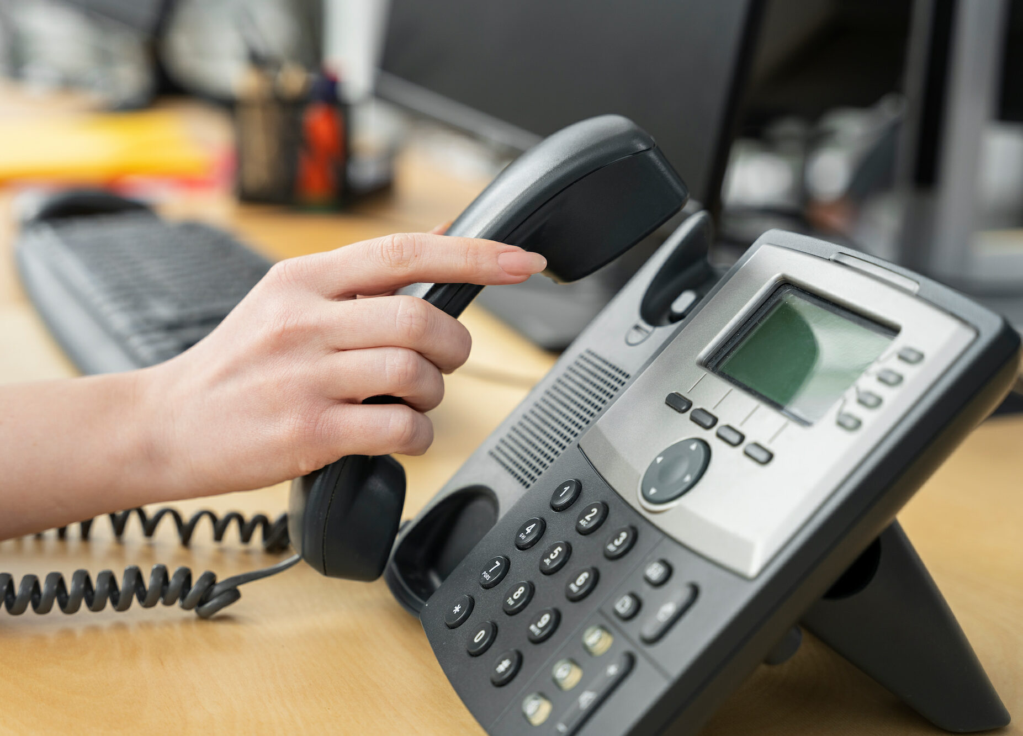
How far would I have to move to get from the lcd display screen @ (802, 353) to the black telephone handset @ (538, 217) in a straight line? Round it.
~12 cm.
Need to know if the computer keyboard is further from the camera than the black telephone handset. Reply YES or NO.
YES.
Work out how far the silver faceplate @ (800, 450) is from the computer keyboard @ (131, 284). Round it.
~53 cm.
